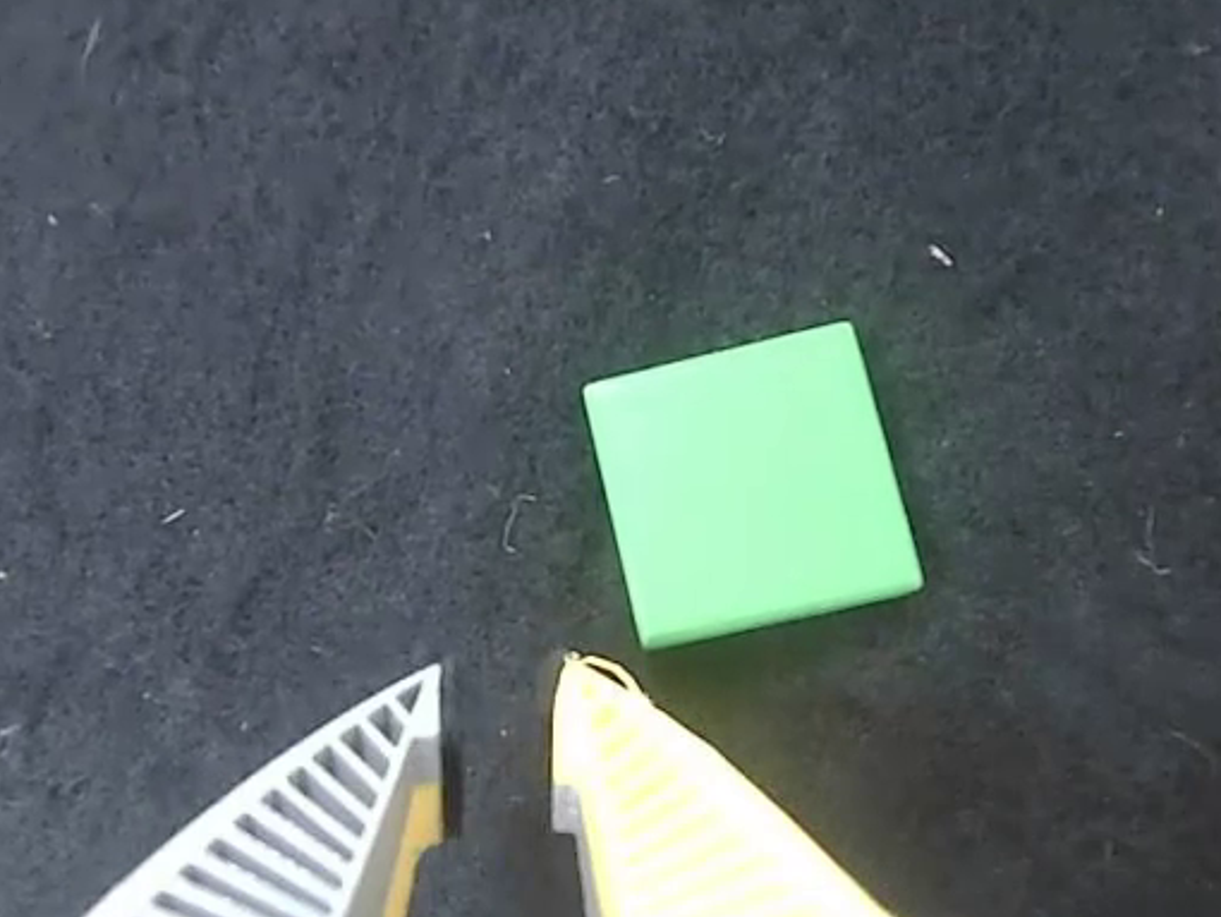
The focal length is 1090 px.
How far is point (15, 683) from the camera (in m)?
0.154
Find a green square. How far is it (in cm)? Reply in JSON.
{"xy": [750, 480], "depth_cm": 13.6}
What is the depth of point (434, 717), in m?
0.118
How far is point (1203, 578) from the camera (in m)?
0.134
